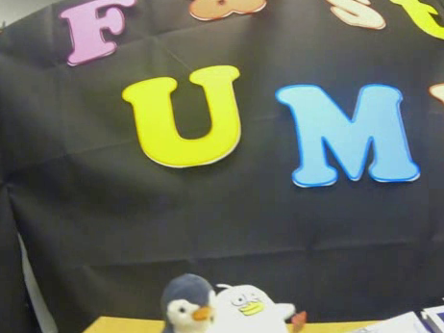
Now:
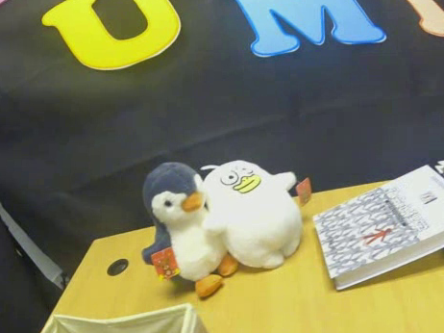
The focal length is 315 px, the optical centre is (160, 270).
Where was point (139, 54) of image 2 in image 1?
[195, 158]
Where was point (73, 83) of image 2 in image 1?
[130, 166]
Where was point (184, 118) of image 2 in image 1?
[215, 230]
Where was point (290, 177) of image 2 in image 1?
[290, 308]
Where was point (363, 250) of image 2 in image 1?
out of view
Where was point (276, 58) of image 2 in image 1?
[312, 189]
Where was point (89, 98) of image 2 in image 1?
[139, 186]
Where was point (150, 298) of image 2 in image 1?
out of view
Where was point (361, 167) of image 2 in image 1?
[358, 301]
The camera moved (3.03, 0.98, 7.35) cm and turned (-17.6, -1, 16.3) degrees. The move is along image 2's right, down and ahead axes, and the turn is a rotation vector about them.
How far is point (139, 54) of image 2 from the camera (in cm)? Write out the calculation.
Same point in image 1: (195, 158)
Lens distortion: too large to triangulate
Estimated depth: about 56.0 cm
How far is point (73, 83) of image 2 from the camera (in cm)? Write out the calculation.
Same point in image 1: (130, 166)
Lens distortion: too large to triangulate
Estimated depth: about 62.8 cm
